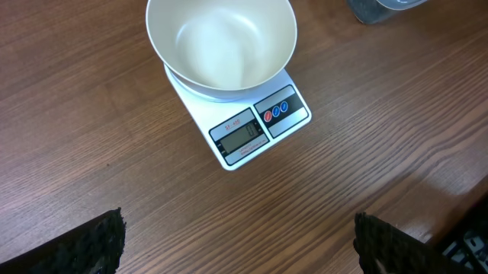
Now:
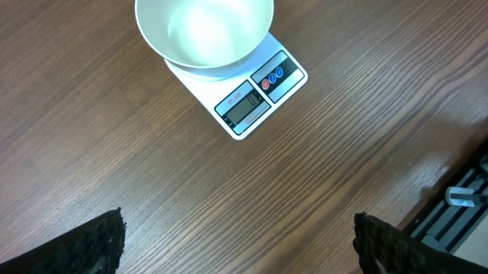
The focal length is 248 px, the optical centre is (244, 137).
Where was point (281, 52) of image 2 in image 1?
[290, 86]
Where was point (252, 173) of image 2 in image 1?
[236, 209]
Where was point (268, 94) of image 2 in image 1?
[269, 128]
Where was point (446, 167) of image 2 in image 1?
[430, 234]
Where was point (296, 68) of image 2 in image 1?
[302, 106]
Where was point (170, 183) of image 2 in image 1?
[141, 206]
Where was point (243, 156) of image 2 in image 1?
[229, 188]
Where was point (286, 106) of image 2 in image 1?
[283, 143]
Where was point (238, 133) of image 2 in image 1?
[229, 163]
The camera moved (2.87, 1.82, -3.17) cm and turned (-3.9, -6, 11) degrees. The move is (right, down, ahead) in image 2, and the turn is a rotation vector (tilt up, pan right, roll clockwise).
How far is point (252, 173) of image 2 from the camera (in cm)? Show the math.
Same point in image 1: (236, 209)
Lens distortion: small
Without the rotation = (236, 209) rotated by (3.9, 6, -11) degrees = (274, 189)
Parallax in x = 274 − 252 = 22 px
Pixels from centre = 274 − 244 = 30 px
Depth = (focal length × move right − pixels from centre × move ahead) / parallax = (248 × 2.87 − 30 × (-3.17)) / 22 = (711.76 − (-95.1)) / 22 = 806.86 / 22 = 36.7 cm
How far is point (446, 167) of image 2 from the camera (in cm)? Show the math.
Same point in image 1: (430, 234)
Lens distortion: small
Without the rotation = (430, 234) rotated by (3.9, 6, -11) degrees = (485, 181)
Parallax in x = 485 − 446 = 39 px
Pixels from centre = 485 − 244 = 241 px
Depth = (focal length × move right − pixels from centre × move ahead) / parallax = (248 × 2.87 − 241 × (-3.17)) / 39 = (711.76 − (-763.97)) / 39 = 1475.73 / 39 = 37.8 cm
